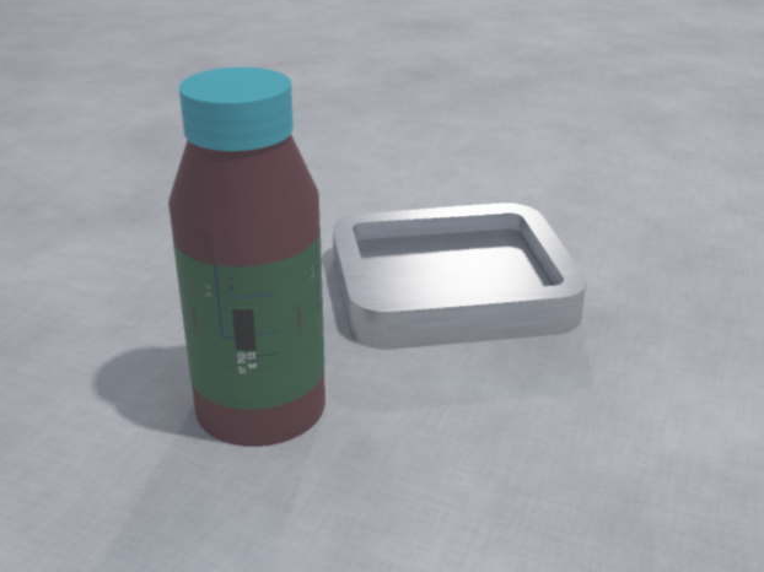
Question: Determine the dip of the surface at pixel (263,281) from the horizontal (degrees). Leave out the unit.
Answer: 90

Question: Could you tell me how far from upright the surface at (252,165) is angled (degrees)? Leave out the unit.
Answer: 22

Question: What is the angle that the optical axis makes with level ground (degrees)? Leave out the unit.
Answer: 31

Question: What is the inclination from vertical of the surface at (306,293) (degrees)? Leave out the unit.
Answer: 0

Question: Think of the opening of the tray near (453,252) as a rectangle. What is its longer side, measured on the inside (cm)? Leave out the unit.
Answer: 7

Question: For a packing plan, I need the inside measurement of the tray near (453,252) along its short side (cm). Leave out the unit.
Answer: 6

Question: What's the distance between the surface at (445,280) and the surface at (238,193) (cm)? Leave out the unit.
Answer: 13

